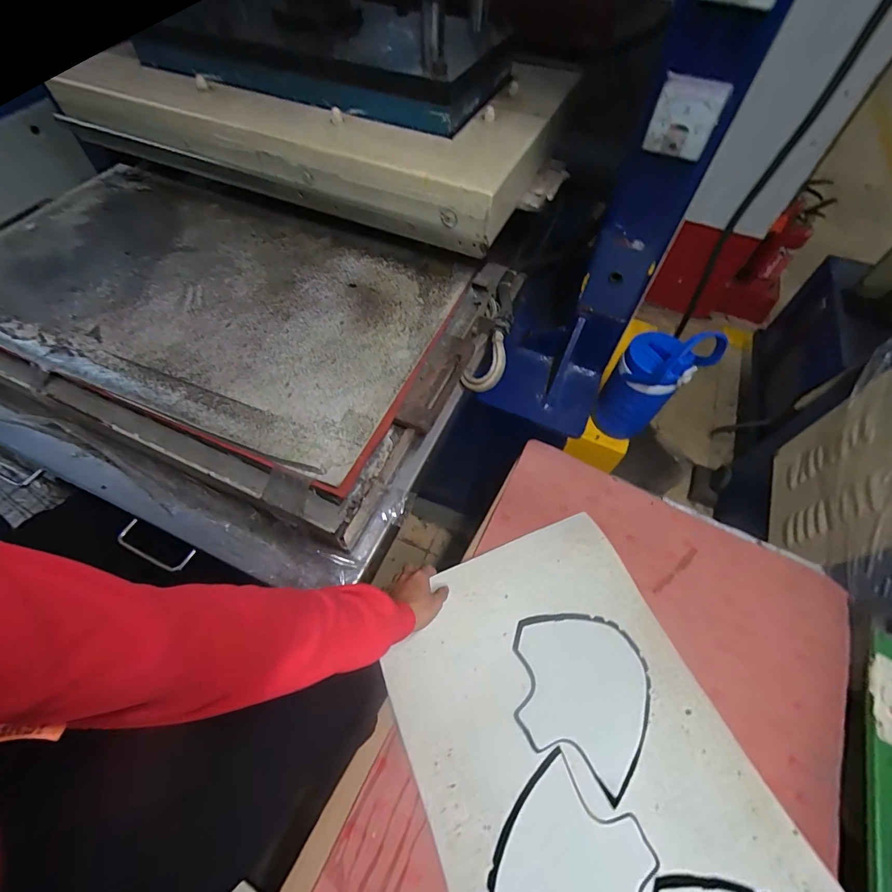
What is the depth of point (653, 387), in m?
0.668
